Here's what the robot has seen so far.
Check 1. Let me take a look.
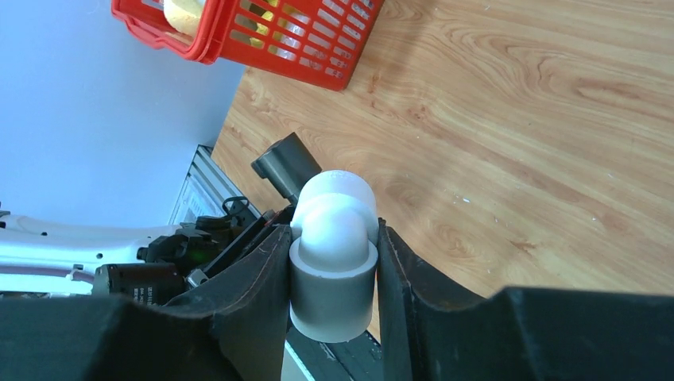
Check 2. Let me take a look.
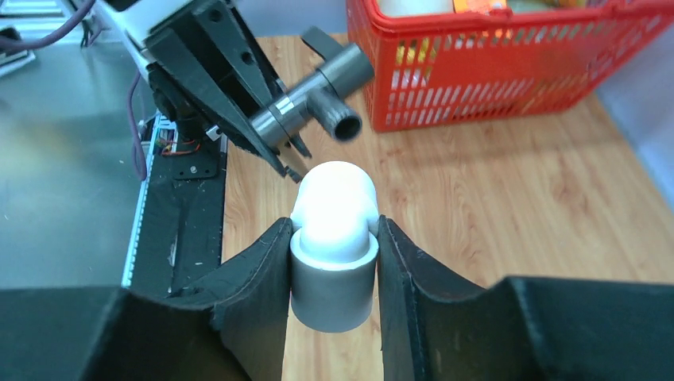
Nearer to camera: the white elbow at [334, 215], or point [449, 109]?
the white elbow at [334, 215]
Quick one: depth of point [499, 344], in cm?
3.9 cm
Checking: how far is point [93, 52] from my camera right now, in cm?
68.3 cm
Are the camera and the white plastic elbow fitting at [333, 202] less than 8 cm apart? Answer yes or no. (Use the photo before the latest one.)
no
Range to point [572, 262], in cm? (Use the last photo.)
49.3 cm
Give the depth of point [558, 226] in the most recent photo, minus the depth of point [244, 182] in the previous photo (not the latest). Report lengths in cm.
-13.2 cm
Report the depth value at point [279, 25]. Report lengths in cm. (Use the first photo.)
37.8 cm
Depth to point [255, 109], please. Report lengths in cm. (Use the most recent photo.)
28.2 cm
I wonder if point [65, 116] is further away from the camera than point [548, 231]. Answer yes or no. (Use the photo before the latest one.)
yes
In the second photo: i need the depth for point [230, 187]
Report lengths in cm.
54.0 cm
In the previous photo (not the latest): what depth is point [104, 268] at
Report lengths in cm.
26.6 cm
